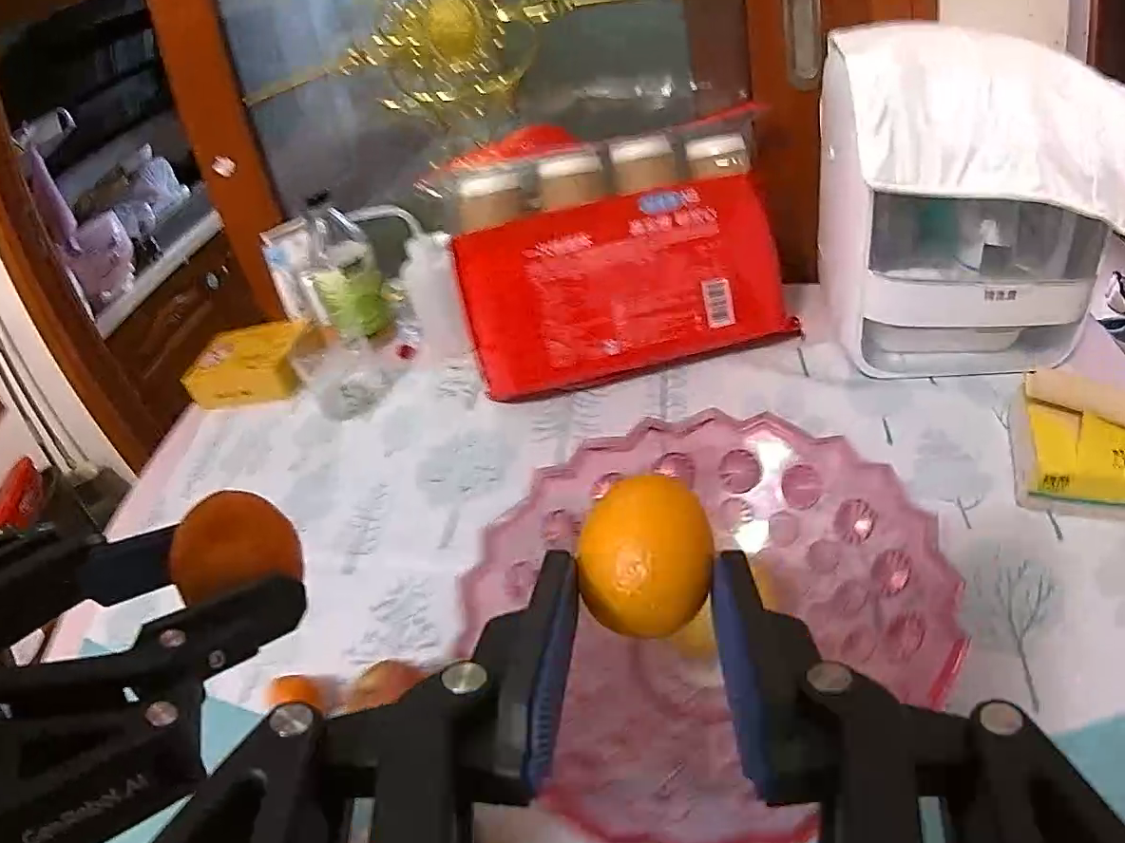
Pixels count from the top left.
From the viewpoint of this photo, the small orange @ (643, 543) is 115 mm away.
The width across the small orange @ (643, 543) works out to 28 mm.
